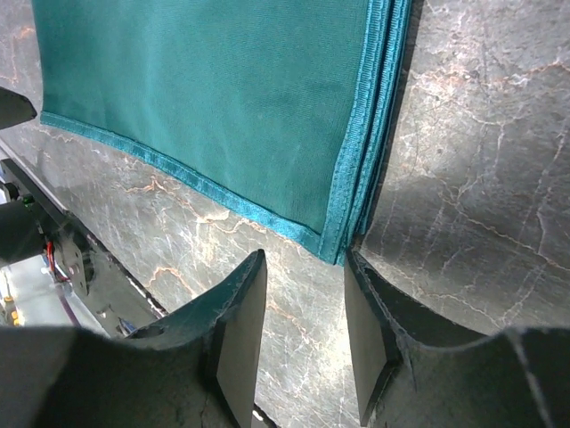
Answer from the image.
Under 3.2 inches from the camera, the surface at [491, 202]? no
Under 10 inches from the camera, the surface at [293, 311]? yes
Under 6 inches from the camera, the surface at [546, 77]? yes
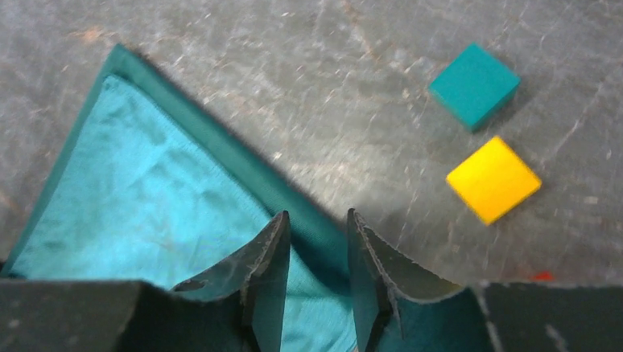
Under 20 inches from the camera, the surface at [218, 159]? yes
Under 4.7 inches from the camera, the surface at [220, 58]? no
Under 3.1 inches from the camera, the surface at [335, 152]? no
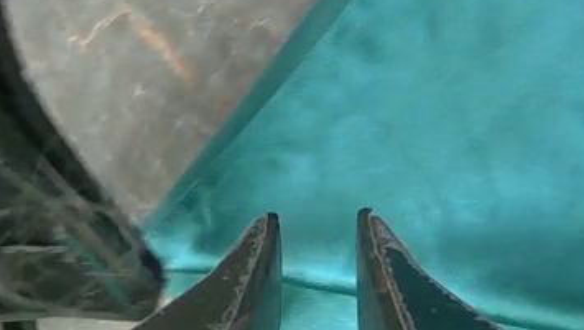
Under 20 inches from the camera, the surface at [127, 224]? yes
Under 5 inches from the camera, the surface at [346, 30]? no
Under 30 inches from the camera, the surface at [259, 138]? yes
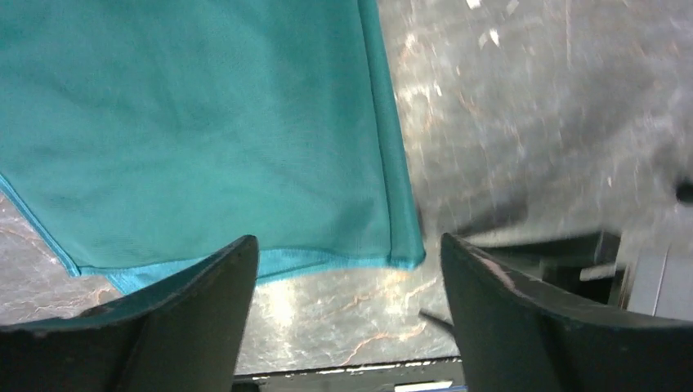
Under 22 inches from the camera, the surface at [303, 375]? yes
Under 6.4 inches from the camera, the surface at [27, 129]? no
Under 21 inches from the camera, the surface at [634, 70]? yes
